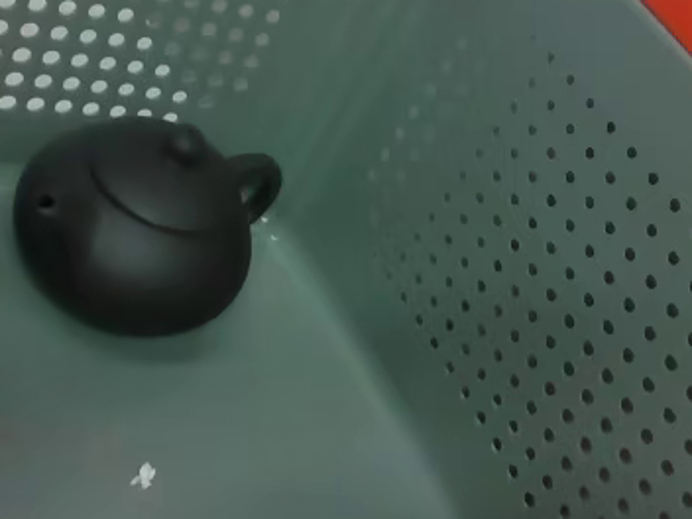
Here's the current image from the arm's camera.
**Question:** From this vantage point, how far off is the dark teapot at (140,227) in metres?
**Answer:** Approximately 0.368 m.

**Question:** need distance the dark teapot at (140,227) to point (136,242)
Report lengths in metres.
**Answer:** roughly 0.005 m

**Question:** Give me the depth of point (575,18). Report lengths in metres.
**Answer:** The camera is 0.357 m from point (575,18).

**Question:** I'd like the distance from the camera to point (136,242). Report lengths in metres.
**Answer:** I'd estimate 0.367 m.

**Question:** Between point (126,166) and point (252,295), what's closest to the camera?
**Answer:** Point (126,166) sits closer.

